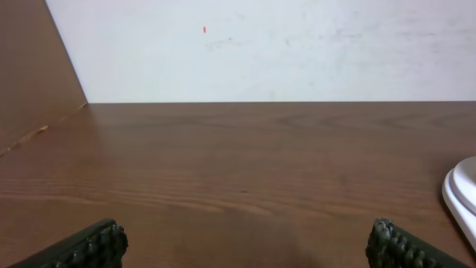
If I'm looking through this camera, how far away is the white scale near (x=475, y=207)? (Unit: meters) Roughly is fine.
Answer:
0.26 meters.
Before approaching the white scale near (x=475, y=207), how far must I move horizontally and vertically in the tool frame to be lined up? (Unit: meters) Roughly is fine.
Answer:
Right: 0.23 meters, down: 0.10 meters.
